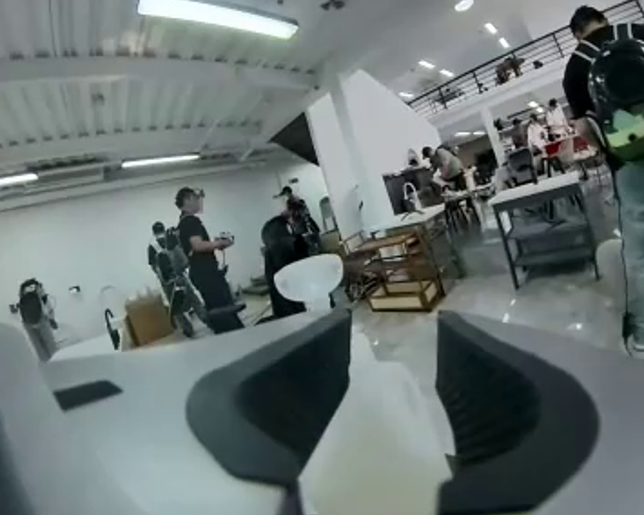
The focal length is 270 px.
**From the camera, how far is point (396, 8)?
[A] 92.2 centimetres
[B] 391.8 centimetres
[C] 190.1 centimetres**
C

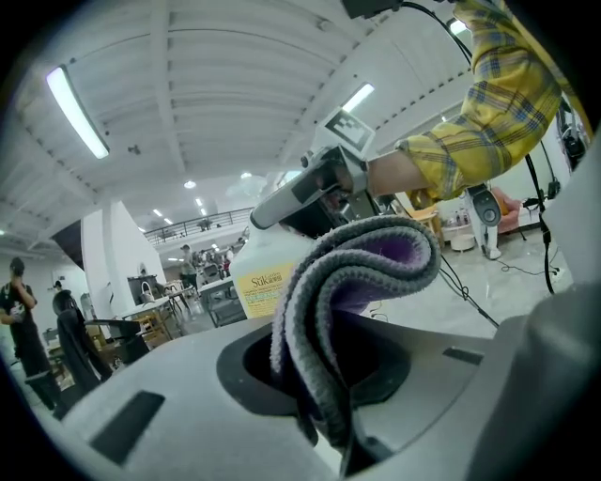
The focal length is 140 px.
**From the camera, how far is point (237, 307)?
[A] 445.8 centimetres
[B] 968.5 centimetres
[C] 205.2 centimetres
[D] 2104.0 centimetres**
C

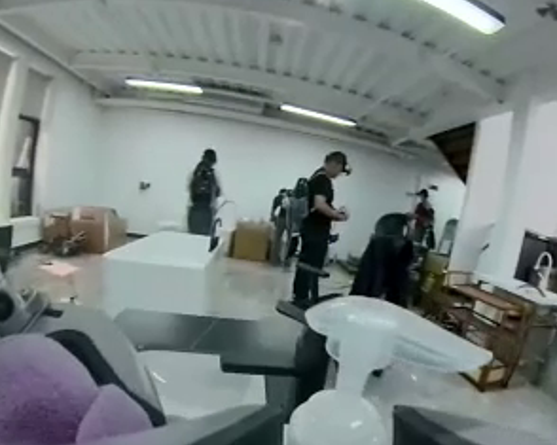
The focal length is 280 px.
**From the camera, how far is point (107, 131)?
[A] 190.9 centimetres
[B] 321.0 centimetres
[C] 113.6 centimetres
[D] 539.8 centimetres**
D

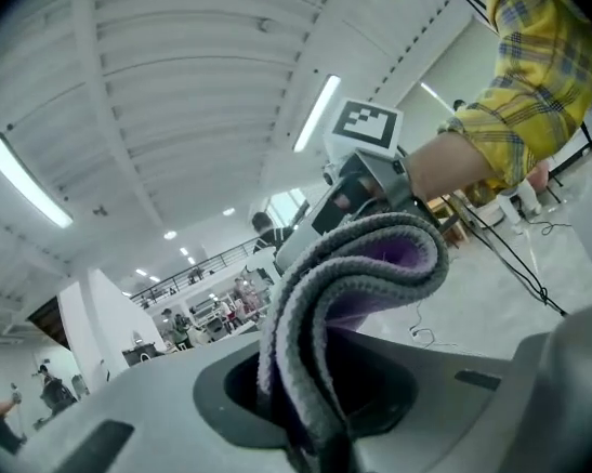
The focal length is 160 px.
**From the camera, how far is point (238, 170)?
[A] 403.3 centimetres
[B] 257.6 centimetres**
B

